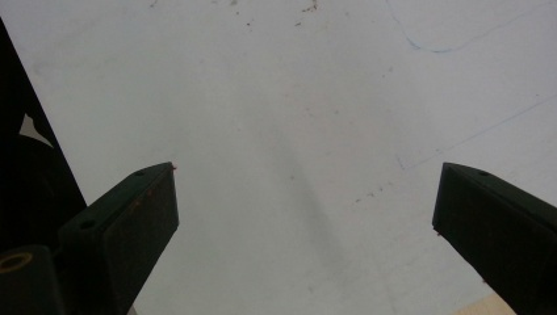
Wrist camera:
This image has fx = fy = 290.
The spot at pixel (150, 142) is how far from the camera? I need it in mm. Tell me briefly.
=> Close to 237 mm.
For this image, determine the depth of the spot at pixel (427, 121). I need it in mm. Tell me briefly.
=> 235 mm from the camera.
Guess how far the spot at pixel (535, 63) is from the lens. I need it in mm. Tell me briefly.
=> It's 235 mm away.
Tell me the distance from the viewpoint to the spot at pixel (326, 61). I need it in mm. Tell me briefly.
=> Roughly 236 mm.
